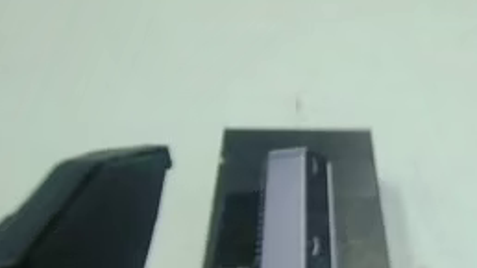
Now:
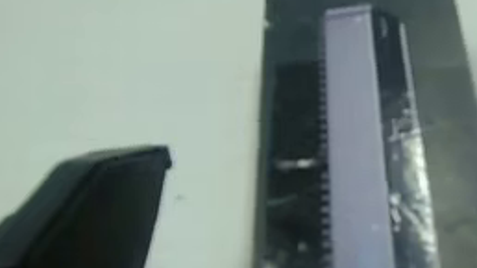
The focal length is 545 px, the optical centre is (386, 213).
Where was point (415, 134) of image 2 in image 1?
[332, 249]
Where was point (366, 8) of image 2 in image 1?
[302, 150]
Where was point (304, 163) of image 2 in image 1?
out of view
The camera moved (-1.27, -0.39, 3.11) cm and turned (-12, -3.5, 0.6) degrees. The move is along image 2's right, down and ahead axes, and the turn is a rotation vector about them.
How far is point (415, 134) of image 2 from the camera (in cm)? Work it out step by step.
Same point in image 1: (332, 249)
Lens distortion: small
Without the rotation = (332, 249) rotated by (12, 3.5, -0.6) degrees = (365, 135)
Shift in x = 365 - 415 = -50 px
Pixels from centre = 365 - 386 = -21 px
Depth = (focal length * move right - pixels from centre * move ahead) / shift = (545 * (-1.27) - (-21) * 3.11) / (-50) = (-692.15 - (-65.31)) / (-50) = -626.84 / (-50) = 12.5 cm
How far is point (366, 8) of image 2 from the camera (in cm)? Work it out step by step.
Same point in image 1: (302, 150)
Lens distortion: small
Without the rotation = (302, 150) rotated by (12, 3.5, -0.6) degrees = (331, 31)
Shift in x = 331 - 366 = -35 px
Pixels from centre = 331 - 386 = -55 px
Depth = (focal length * move right - pixels from centre * move ahead) / shift = (545 * (-1.27) - (-55) * 3.11) / (-35) = (-692.15 - (-171.05)) / (-35) = -521.1 / (-35) = 14.9 cm
